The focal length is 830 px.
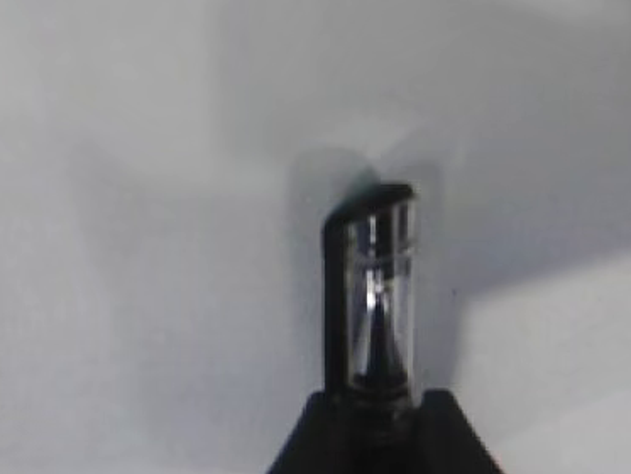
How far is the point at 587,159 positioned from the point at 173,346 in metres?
0.064

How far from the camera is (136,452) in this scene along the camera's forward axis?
0.131m

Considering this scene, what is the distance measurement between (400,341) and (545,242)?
24mm

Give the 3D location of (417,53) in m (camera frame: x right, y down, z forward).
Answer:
(0.013, -0.023, 0.105)

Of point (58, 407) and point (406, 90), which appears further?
point (58, 407)

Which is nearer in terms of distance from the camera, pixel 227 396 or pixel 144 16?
pixel 144 16

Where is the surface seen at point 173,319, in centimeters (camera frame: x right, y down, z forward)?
(-2.0, 1.2, 12.2)

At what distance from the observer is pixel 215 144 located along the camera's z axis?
111mm

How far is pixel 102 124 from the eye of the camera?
111 mm

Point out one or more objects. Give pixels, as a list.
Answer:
- clear barrel (373, 312)

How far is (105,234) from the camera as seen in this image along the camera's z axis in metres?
0.117

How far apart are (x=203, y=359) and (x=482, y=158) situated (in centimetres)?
5.0

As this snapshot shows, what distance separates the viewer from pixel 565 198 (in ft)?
0.362

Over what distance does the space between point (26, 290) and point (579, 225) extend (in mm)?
78

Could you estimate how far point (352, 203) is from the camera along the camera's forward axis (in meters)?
0.112

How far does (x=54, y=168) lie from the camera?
0.374ft

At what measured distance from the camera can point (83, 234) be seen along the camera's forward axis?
118mm
